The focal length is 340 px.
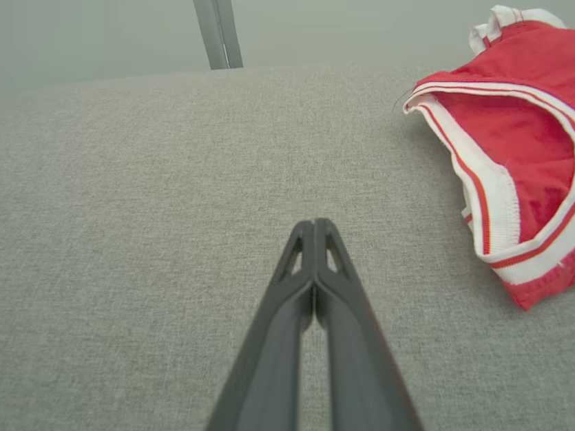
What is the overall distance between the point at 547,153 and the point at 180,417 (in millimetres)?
226

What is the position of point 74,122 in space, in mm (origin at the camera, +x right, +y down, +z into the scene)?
(-208, -91, 335)

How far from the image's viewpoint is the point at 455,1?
63.4 cm

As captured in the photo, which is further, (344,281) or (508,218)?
(508,218)

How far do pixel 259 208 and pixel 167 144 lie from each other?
0.116 metres

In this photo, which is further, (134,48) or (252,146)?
(134,48)

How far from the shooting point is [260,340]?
0.218 ft

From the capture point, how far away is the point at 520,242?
0.515 feet

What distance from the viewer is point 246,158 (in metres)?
0.257

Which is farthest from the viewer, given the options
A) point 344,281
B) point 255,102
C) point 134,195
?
point 255,102

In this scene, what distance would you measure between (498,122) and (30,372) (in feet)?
0.964

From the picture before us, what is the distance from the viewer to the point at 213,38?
71.1cm

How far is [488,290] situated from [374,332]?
13.4cm

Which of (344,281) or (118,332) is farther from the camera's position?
(118,332)

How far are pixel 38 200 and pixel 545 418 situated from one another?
32.0 centimetres

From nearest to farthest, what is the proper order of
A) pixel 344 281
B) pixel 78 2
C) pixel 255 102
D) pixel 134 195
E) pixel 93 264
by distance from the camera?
pixel 344 281 → pixel 93 264 → pixel 134 195 → pixel 255 102 → pixel 78 2

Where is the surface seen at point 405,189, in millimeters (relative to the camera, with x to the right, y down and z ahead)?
(77, -17, 219)

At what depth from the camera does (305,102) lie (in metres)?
0.316

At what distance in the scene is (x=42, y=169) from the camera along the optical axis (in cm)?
27.7

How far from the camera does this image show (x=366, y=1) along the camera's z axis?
648mm

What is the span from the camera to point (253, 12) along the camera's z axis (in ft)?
2.225

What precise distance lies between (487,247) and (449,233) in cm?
3.5

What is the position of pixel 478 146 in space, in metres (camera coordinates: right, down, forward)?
(0.118, -0.042, 0.201)
